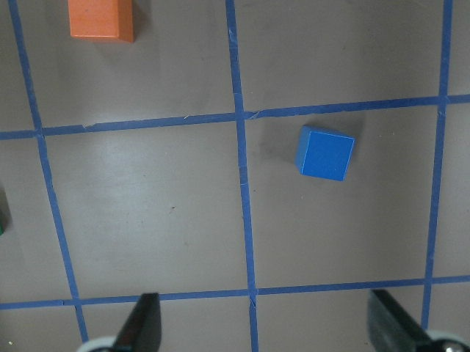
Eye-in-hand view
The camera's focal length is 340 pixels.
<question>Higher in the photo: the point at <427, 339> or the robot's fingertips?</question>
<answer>The robot's fingertips.</answer>
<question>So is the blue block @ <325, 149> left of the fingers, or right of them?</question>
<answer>Right.</answer>
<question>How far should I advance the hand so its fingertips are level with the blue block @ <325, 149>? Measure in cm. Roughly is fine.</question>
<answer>21 cm.</answer>
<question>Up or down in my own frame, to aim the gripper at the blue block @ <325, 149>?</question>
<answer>Up.</answer>
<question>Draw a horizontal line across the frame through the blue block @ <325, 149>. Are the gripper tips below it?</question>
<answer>Yes.</answer>
